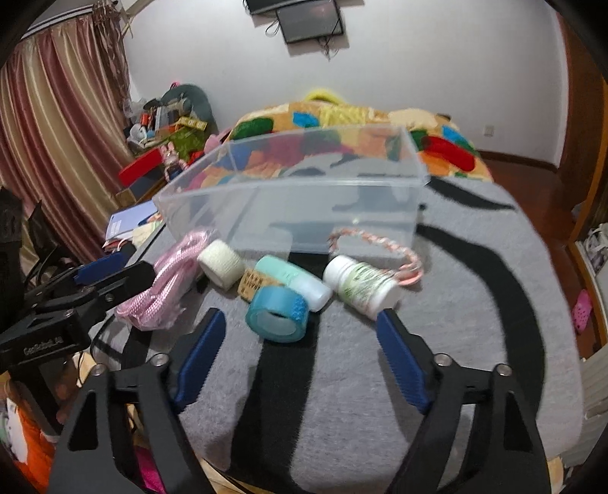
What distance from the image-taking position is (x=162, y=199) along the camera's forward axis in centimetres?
21.1

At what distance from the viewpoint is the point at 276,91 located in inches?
56.02

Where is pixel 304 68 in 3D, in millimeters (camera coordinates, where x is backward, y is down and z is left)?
(-1262, -1284, -39)

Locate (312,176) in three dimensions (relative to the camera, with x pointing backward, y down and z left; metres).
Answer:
(-0.323, -0.110, -0.020)

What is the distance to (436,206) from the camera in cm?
22.3

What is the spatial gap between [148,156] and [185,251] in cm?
121.8

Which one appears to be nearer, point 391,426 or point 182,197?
point 391,426

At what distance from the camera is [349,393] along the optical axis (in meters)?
0.12

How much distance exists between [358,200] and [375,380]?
0.12 metres

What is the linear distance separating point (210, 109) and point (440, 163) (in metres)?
1.74

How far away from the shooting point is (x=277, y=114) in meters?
0.72

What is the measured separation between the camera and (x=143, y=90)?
1431 mm

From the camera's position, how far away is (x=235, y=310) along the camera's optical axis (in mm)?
182

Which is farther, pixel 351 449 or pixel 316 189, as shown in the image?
pixel 316 189

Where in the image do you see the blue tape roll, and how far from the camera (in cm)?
(277, 313), 13.8 cm

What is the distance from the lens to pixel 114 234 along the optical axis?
72.4 cm

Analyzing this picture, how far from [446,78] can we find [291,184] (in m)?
1.77

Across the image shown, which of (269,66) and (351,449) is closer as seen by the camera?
(351,449)
